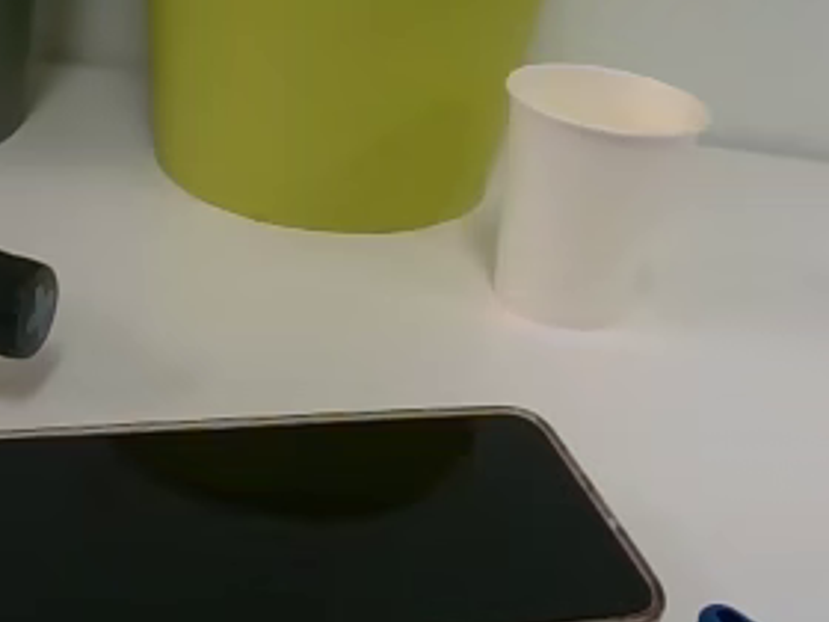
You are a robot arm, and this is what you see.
- Does the white paper cup miss out on being the more distant of it and the black phone from the lens?
(A) no
(B) yes
- A
- Of the two upright gridlines in a rule-of-thirds overlay, which one, left or right, is more distant from the white paper cup?
(A) left
(B) right
- A
- If the robot grabbed at the view's centre and missed the white paper cup, which way should the next attempt move, left or right?
(A) right
(B) left
- A
- With a gradient filter shading the upper part of the frame, which of the black phone or the white paper cup receives heavier shading?
(A) the black phone
(B) the white paper cup
- B
